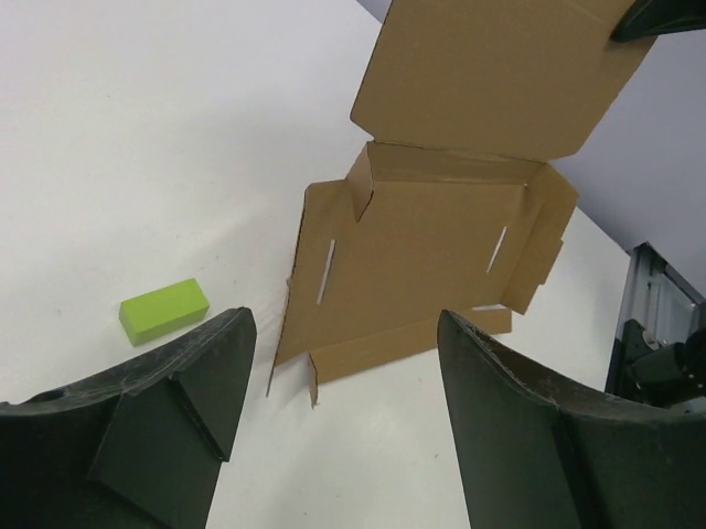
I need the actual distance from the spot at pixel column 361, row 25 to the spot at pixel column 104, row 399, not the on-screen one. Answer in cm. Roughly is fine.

73 cm.

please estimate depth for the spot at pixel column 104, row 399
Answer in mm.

69 mm.

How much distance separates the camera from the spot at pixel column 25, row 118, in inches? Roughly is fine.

13 in.

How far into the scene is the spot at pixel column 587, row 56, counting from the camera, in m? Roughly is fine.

0.28 m.

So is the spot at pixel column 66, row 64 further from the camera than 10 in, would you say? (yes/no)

Yes.

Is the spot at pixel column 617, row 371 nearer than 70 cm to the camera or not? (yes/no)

Yes.

